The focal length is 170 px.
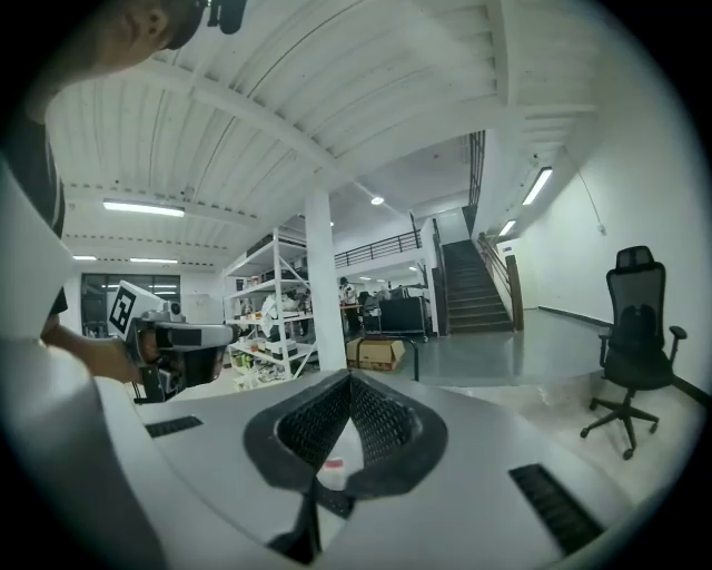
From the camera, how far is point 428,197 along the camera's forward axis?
629.1cm

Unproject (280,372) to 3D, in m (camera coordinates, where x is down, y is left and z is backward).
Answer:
(1.191, 1.024, -2.153)

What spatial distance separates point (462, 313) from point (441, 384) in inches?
91.56

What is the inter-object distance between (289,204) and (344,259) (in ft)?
22.507

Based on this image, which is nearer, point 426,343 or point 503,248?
point 426,343

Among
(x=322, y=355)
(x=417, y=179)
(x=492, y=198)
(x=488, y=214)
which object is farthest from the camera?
(x=417, y=179)

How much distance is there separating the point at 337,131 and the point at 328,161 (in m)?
0.357

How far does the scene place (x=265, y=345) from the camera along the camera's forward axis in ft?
5.984

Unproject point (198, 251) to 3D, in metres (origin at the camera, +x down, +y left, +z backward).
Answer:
(-0.976, 3.979, -3.396)

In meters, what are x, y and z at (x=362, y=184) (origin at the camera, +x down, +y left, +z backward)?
(-3.944, -0.349, -5.749)

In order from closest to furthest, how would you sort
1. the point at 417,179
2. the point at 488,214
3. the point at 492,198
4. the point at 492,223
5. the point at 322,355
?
1. the point at 322,355
2. the point at 492,198
3. the point at 488,214
4. the point at 492,223
5. the point at 417,179

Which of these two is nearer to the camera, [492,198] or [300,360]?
[300,360]

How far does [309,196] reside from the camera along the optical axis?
6.657ft

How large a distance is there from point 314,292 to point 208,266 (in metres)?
5.307

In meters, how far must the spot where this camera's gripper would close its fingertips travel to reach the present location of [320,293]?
1.823

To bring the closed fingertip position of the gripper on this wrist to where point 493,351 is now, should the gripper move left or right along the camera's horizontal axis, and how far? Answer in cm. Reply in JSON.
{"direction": "right", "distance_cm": 179.0}

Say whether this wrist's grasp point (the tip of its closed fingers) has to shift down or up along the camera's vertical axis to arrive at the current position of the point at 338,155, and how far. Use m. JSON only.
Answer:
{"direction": "up", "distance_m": 1.681}

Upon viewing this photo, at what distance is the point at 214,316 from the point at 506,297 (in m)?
8.074

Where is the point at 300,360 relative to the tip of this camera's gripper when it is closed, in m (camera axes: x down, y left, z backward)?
(0.839, 0.642, -1.860)

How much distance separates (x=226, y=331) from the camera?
172mm

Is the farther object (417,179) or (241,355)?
(417,179)

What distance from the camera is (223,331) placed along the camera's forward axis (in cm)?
17.0

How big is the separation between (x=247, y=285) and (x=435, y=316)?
6327 millimetres

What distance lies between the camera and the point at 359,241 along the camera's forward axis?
855.5 cm

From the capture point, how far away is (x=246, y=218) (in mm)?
2647

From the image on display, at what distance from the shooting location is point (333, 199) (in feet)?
21.114

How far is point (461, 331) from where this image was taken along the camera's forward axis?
9.120 feet
